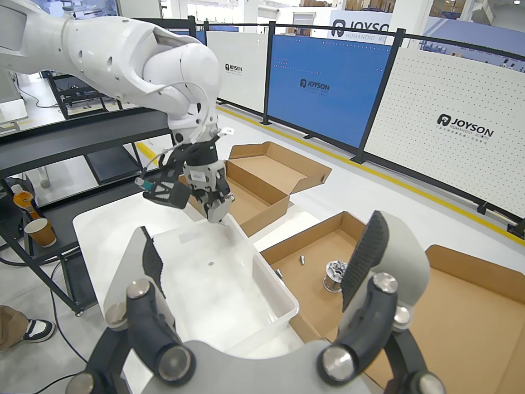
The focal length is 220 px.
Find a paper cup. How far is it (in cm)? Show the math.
Pixel: (42, 231)
Edge pixels: (32, 221), (54, 243)
Span in the image = √((54 − 32)² + (243 − 221)²) = 31 px
Actual span ≈ 10.7 cm
Distance from the camera = focal length × actual span ÷ span in the image = 220 × 10.7 ÷ 31 = 75.9 cm
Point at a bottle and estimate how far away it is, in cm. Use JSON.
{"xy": [26, 202], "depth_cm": 72.9}
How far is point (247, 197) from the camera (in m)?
0.715
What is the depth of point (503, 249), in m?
1.307
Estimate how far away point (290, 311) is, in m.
0.366
